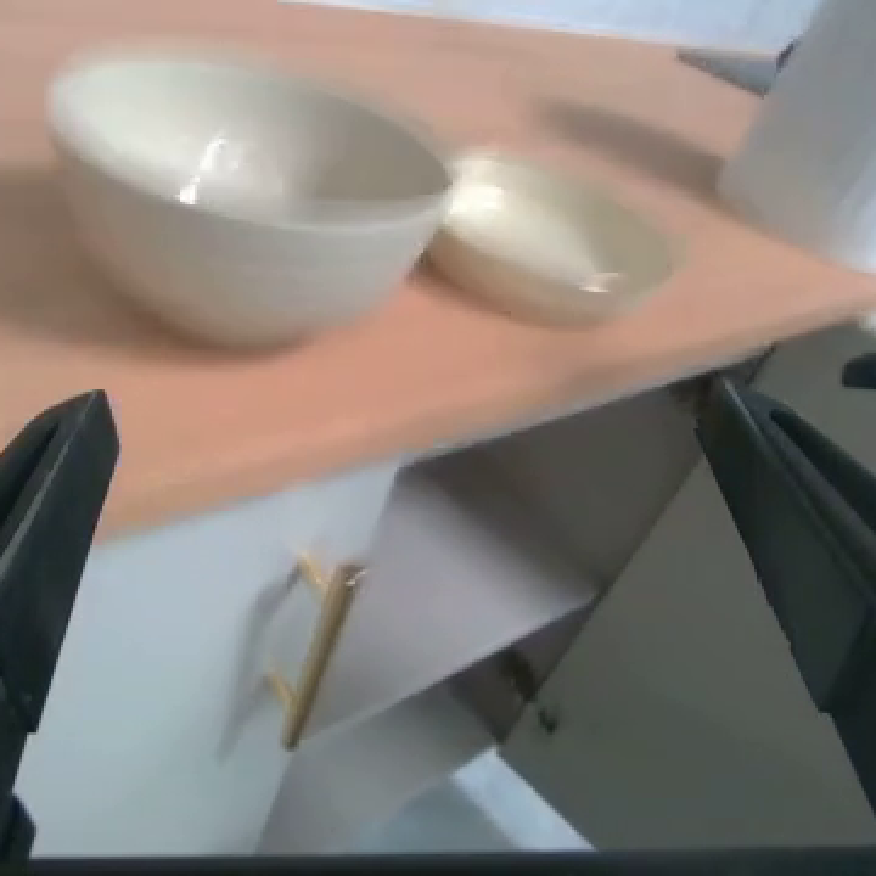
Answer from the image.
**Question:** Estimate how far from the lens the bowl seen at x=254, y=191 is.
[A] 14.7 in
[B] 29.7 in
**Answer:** [A]

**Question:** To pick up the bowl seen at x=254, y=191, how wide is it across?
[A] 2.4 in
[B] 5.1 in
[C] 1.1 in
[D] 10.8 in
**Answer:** [B]

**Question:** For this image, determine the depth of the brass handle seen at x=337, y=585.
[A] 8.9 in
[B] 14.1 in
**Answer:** [B]

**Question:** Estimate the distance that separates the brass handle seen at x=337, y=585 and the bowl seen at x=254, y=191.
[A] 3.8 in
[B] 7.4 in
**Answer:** [B]

